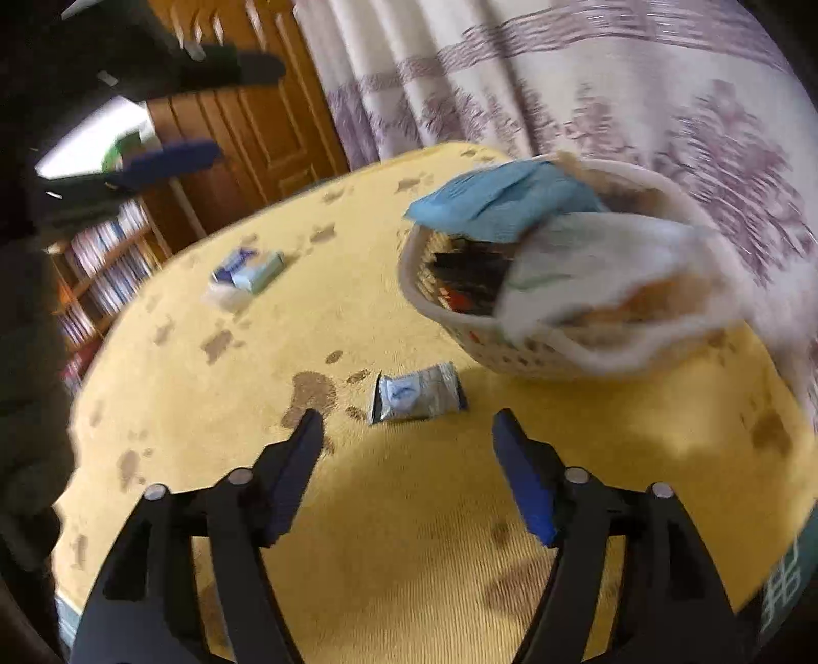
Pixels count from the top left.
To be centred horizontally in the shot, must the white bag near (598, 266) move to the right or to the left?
left
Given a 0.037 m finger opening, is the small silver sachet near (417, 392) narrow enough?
Yep.
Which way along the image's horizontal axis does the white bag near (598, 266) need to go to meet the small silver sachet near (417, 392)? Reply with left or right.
left
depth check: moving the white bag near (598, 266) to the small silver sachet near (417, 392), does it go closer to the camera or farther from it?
farther
